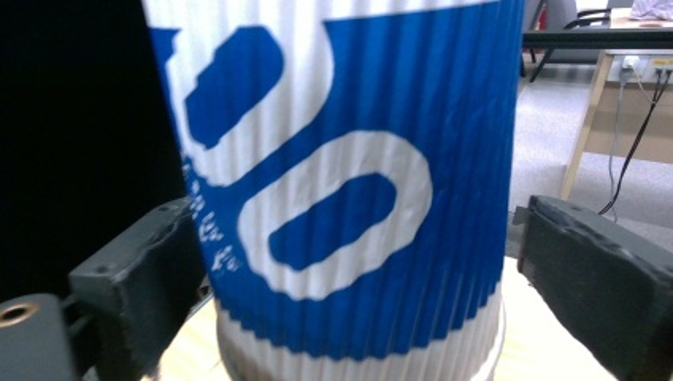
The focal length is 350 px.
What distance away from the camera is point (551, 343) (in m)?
0.327

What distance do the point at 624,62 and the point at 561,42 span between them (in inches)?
17.18

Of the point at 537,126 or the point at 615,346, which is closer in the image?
the point at 615,346

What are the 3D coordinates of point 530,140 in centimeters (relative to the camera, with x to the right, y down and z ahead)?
(124.0, -31.4, 217.7)

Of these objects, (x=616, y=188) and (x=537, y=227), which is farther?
(x=616, y=188)

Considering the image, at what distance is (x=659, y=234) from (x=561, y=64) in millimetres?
2635

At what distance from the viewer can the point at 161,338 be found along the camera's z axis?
71mm

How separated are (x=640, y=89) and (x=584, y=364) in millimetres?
1190

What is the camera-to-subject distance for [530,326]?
1.131ft

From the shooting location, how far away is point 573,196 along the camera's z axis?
162.9cm

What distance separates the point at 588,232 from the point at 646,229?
1.810 metres

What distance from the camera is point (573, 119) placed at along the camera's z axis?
2357 millimetres

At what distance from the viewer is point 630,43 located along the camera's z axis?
783mm

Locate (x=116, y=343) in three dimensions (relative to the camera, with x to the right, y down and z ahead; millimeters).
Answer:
(-40, 28, 62)

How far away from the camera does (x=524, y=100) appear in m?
2.760

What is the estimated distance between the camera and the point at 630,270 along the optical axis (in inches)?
2.38

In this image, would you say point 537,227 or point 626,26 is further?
point 626,26

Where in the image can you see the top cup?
(342, 183)
